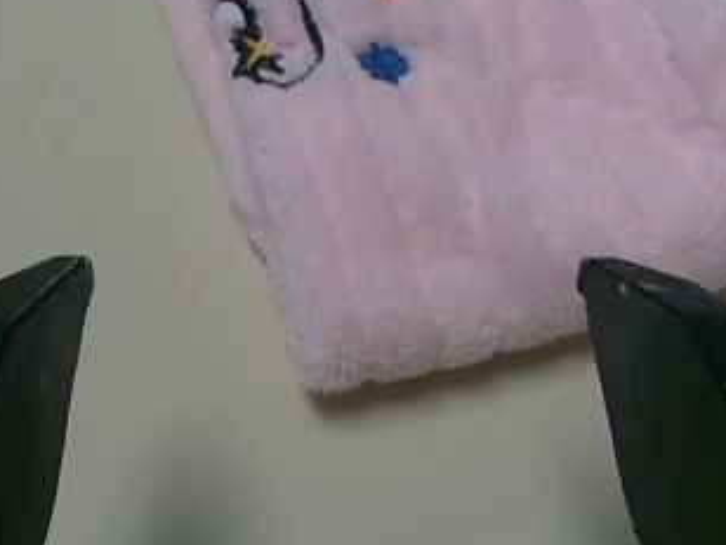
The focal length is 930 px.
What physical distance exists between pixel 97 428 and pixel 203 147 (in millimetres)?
66

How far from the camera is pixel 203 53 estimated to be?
20.3 cm

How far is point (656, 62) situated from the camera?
207 millimetres

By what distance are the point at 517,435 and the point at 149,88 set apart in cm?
10.6

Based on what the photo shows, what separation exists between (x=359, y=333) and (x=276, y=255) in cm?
2.1

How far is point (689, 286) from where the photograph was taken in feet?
0.38

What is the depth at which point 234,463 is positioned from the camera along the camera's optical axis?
6.41 inches

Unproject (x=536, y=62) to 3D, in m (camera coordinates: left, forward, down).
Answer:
(-0.038, 0.208, -0.046)

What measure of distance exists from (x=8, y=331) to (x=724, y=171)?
0.15 metres

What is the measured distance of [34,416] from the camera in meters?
0.10

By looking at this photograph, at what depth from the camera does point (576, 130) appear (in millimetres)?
203

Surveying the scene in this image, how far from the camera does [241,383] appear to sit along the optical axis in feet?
0.56

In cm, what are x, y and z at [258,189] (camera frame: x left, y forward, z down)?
(2.1, 18.3, -1.6)

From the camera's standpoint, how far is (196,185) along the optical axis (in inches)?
7.51

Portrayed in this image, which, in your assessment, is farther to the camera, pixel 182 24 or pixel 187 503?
pixel 182 24

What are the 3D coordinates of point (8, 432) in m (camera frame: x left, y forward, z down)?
(0.036, 0.091, 0.016)

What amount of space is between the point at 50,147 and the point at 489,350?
98 mm

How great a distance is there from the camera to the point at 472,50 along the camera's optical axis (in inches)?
8.10

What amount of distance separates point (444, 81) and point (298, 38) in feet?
0.11
